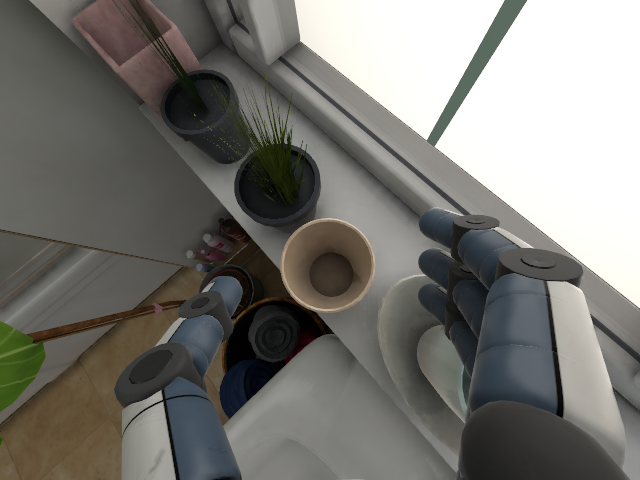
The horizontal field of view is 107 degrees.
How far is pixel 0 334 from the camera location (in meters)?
0.268

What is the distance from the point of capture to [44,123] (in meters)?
0.398

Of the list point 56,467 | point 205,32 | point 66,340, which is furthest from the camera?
point 56,467

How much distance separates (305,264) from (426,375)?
157mm

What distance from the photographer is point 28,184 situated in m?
0.443

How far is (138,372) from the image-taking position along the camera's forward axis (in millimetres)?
78

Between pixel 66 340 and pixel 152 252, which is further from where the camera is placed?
pixel 66 340

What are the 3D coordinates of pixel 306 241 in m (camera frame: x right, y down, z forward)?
(-0.013, 0.001, 0.233)

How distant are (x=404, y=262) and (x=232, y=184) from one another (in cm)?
25.1

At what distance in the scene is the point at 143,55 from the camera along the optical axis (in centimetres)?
24.7

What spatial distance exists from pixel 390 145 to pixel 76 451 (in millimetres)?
1810

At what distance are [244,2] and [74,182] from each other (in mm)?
509

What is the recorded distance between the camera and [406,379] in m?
0.217

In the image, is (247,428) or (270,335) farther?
(270,335)

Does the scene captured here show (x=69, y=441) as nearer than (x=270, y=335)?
No

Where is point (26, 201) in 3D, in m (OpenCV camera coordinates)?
(-0.569, -0.075, 0.460)

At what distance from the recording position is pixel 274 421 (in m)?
0.338

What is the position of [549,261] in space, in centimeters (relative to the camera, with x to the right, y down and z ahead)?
(6.2, 0.6, 6.4)

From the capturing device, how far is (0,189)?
1.379ft

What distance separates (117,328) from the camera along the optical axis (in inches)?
47.49

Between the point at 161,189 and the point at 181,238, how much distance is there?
10.27 inches

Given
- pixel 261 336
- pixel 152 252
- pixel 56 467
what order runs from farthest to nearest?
pixel 56 467 > pixel 152 252 > pixel 261 336

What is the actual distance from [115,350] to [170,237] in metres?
0.833
